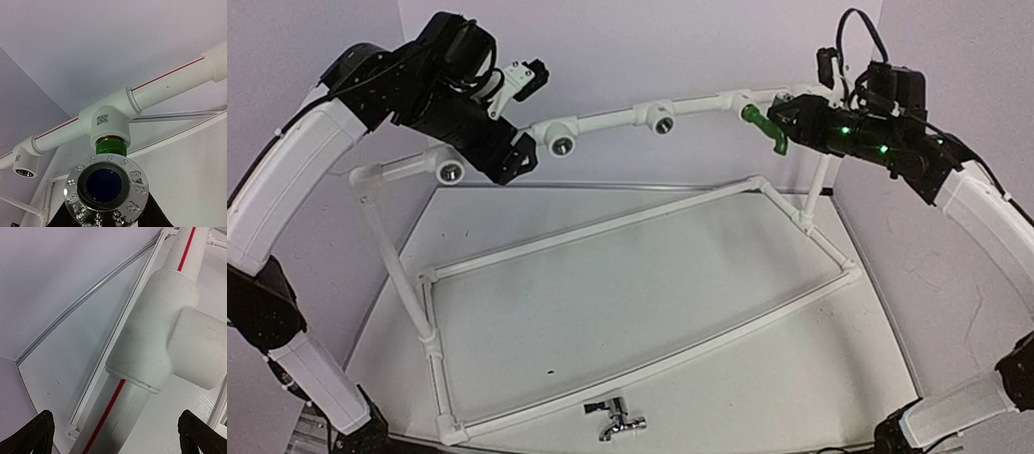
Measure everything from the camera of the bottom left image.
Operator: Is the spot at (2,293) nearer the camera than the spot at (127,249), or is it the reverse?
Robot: the spot at (2,293)
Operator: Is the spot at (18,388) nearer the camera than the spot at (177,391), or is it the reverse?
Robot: the spot at (177,391)
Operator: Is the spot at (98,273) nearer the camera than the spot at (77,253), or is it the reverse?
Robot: the spot at (77,253)
